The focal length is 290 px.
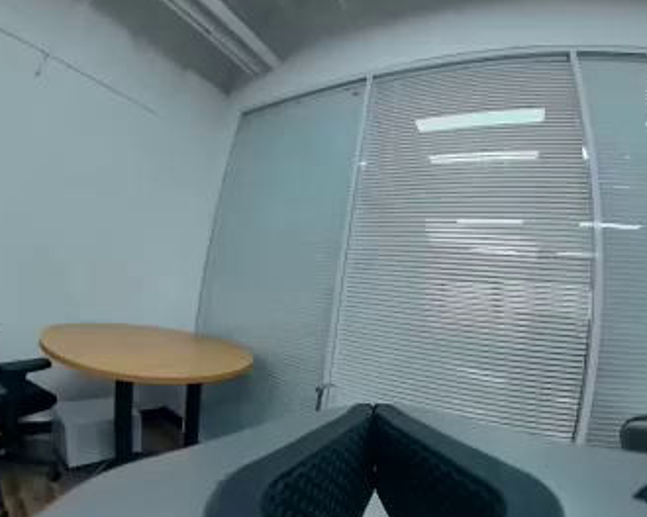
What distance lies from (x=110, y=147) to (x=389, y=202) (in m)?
1.459

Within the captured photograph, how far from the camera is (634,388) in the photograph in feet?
1.902

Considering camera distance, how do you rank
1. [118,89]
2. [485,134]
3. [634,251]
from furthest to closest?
[118,89]
[485,134]
[634,251]

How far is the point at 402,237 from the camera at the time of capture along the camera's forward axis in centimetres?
113.0

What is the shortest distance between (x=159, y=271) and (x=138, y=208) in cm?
36.1

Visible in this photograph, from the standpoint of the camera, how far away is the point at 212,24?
1462 mm

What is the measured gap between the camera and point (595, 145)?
747mm

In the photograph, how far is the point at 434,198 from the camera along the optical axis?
1082 mm

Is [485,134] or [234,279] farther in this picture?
[234,279]

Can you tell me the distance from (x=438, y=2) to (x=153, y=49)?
1.640 metres

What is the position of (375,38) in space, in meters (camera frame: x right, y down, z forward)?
(0.238, -1.185, 1.355)

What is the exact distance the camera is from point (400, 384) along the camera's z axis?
104.2cm

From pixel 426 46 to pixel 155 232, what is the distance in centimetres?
170.9

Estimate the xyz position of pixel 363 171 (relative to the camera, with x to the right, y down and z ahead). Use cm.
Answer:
(17.1, -38.8, 127.3)

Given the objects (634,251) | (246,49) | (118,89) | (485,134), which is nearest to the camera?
(634,251)

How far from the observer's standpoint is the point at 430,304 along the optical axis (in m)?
1.030

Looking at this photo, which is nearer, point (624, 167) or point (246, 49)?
point (624, 167)

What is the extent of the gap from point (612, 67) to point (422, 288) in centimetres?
120.7

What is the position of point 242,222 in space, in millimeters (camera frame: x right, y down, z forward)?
(-456, -201, 1656)

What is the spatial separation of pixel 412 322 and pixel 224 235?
1.181 meters

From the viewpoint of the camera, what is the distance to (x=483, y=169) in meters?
0.989

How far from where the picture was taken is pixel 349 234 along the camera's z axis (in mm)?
1259

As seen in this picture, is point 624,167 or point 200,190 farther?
point 200,190
